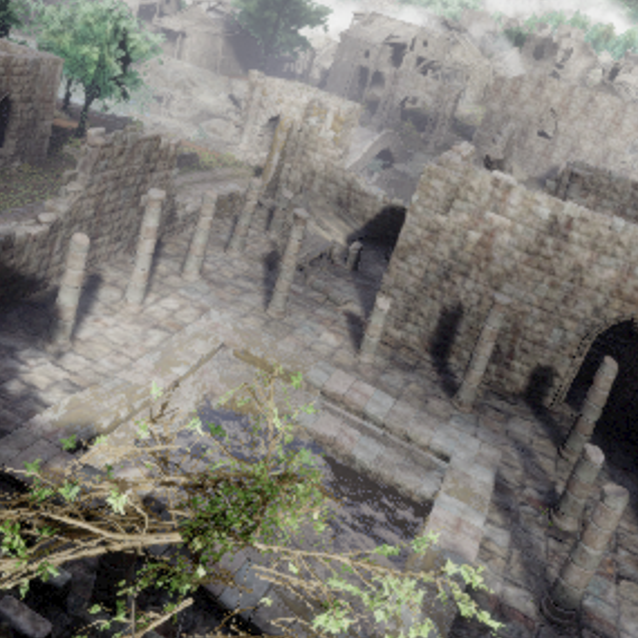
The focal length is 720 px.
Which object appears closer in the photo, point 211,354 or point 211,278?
point 211,354

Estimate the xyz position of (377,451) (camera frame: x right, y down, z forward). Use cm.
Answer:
(160, 348, 2083)

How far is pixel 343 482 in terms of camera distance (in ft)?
63.1

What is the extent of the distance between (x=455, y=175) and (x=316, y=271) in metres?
8.53

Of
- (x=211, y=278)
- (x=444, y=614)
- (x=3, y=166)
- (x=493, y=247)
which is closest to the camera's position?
(x=444, y=614)

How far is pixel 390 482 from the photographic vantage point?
19.8 meters

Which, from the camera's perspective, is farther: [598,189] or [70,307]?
[598,189]

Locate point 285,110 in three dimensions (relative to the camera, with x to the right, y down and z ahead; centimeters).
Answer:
(-173, -1075, 3553)

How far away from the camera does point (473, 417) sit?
23.5m

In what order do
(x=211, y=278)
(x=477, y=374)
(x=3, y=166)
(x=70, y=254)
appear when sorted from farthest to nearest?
1. (x=3, y=166)
2. (x=211, y=278)
3. (x=477, y=374)
4. (x=70, y=254)

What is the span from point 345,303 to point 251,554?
12.8 meters

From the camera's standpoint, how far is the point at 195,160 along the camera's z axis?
4427 centimetres

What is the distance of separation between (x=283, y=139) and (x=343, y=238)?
235 inches

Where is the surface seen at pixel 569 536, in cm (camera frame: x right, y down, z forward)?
(637, 533, 1960)

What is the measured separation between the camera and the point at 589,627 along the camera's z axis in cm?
1692

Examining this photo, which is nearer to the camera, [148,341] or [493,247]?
[148,341]

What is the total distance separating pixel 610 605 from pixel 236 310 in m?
13.7

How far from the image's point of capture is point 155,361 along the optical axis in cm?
2053

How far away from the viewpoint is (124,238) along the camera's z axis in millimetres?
25636

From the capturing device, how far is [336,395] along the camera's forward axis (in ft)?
71.3

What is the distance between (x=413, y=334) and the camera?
26798 millimetres

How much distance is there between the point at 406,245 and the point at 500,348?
15.8 ft

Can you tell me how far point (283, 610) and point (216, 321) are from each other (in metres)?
10.6
